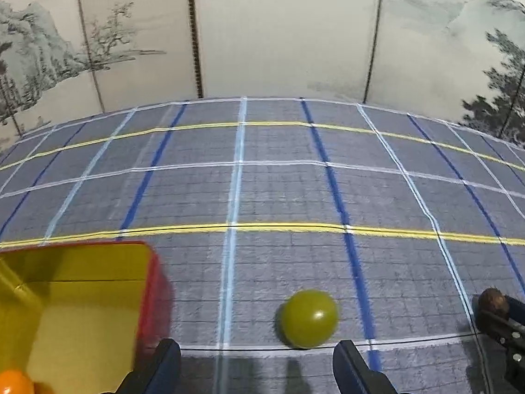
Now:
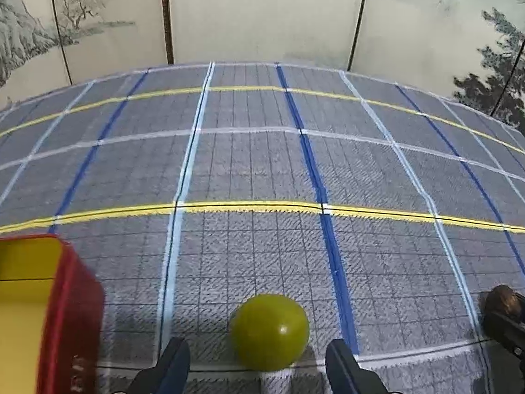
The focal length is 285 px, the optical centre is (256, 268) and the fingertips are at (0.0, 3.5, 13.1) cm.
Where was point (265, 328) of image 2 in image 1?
[308, 313]
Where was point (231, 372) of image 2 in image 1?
[280, 351]
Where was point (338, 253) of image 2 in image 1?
[358, 263]
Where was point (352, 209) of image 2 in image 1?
[369, 229]
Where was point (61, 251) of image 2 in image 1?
[151, 256]
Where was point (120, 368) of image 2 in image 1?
[188, 349]
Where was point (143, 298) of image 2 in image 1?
[207, 296]
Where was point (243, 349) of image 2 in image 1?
[290, 332]
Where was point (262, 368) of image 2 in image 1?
[303, 347]
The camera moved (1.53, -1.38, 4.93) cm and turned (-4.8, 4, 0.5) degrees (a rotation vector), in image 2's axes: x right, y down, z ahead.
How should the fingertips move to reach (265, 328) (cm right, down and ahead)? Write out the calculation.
Same point in image 1: (308, 313)
Lens distortion: small
Corrected for the turn = (308, 313) rotated by (4.8, -4, -0.5) degrees = (288, 288)
Disparity in y = 288 - 328 = -40 px
Pixels from centre = 288 - 268 = 20 px
Depth = (focal length * move down - pixels from centre * move ahead) / disparity = (285 * (-1.38) - 20 * 4.93) / (-40) = (-393.3 - 98.6) / (-40) = -491.9 / (-40) = 12.3 cm
Right of the camera = (x - centre x) * depth / focal length = (265 - 256) * 12.3 / 285 = 0.4 cm
Down from the camera = (y - centre y) * depth / focal length = (328 - 268) * 12.3 / 285 = 2.6 cm
Offset = (right, down, depth) - fingertips = (0.4, 2.6, 12.3) - (0.0, 3.5, 13.1) = (0.4, -0.9, -0.8) cm
Is that point where the fingertips would close? maybe
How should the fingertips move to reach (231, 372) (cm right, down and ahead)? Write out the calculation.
Same point in image 1: (280, 351)
Lens distortion: small
Corrected for the turn = (280, 351) rotated by (4.8, -4, -0.5) degrees = (260, 325)
Disparity in y = 325 - 372 = -47 px
Pixels from centre = 325 - 268 = 57 px
Depth = (focal length * move down - pixels from centre * move ahead) / disparity = (285 * (-1.38) - 57 * 4.93) / (-47) = (-393.3 - 281.01) / (-47) = -674.31 / (-47) = 14.3 cm
Right of the camera ~ -1.3 cm
Down from the camera ~ 5.5 cm
Offset = (right, down, depth) - fingertips = (-1.3, 5.5, 14.3) - (0.0, 3.5, 13.1) = (-1.3, 2.0, 1.2) cm
Is that point where the fingertips would close? no
